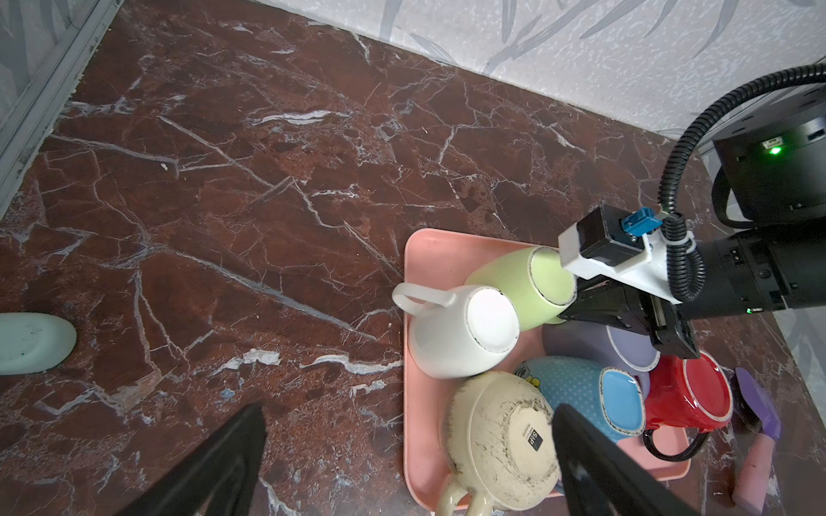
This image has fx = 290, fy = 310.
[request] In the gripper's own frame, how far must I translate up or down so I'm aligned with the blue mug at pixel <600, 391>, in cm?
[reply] Move the gripper 11.9 cm down.
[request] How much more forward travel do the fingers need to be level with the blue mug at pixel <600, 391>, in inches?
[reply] 4.3 in in the pointing direction.
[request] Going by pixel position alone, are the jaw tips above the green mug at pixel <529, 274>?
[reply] No.
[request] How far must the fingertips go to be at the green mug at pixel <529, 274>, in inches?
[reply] The gap is 8.2 in.
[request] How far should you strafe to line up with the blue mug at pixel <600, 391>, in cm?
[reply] That's 16.1 cm right.
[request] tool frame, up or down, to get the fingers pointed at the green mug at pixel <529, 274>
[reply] It's down.
